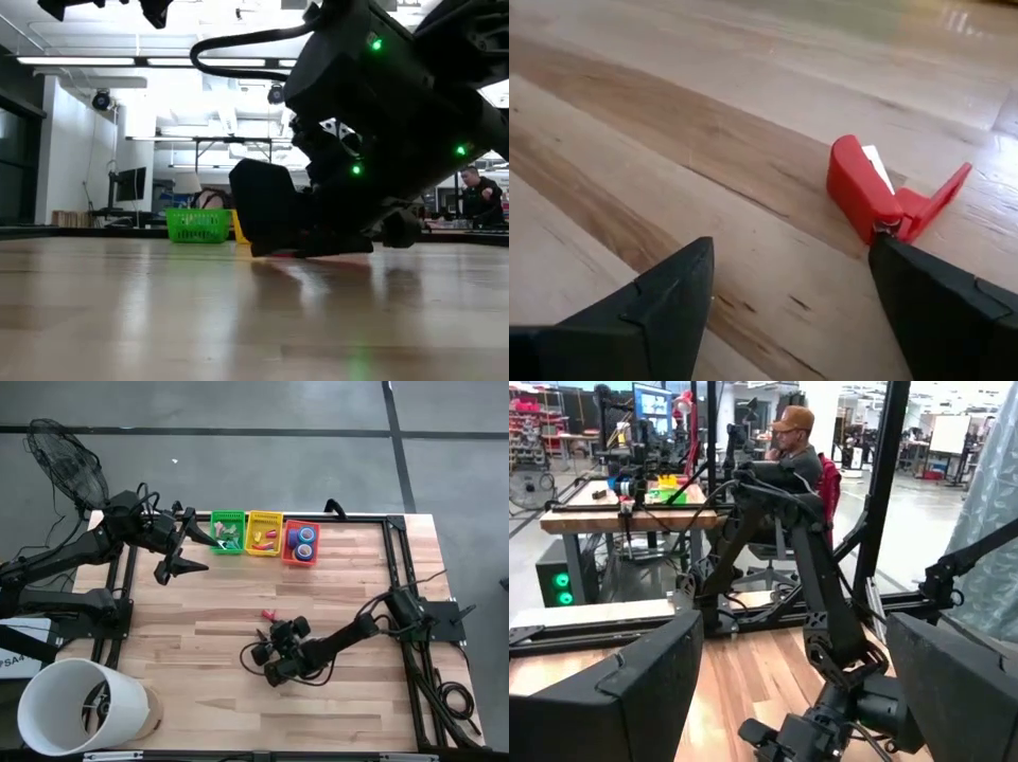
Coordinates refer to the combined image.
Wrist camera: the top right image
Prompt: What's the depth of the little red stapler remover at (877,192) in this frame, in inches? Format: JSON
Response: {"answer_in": 4.0}

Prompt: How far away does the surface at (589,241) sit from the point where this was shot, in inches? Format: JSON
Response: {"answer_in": 4.5}

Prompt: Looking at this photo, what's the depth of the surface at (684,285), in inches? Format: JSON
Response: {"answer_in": 3.0}

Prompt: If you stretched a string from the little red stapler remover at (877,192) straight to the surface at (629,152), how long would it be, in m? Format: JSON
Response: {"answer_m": 0.096}

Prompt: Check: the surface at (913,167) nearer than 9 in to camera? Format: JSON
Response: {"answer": true}

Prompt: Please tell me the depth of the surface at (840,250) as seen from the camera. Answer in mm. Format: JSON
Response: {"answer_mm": 109}

